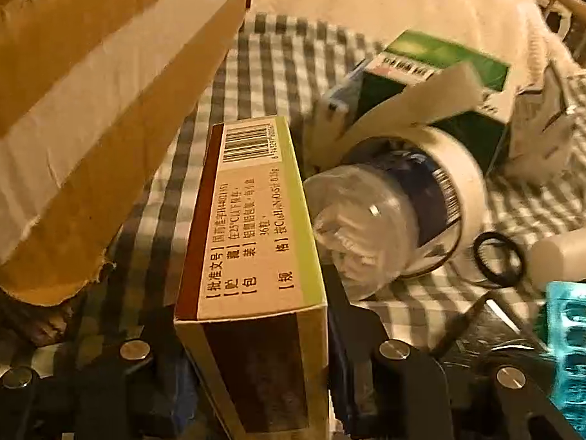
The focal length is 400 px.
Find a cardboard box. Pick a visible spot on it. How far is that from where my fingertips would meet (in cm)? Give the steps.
Where the fingertips would meet: pixel (261, 278), depth: about 13.1 cm
Cardboard box: pixel (250, 317), depth: about 6.8 cm
Ahead = object depth - fingertip depth = 6.8 - 13.1 = -6.3 cm
Right of the fingertips: about -0.2 cm
Down from the fingertips: about -0.9 cm
Distance = sqrt(ahead^2 + right^2 + down^2) = sqrt((-6.3)^2 + (-0.2)^2 + (-0.9)^2) = 6.4 cm
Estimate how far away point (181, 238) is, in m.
0.197
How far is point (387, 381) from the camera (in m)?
0.070
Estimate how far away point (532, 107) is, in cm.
29.9
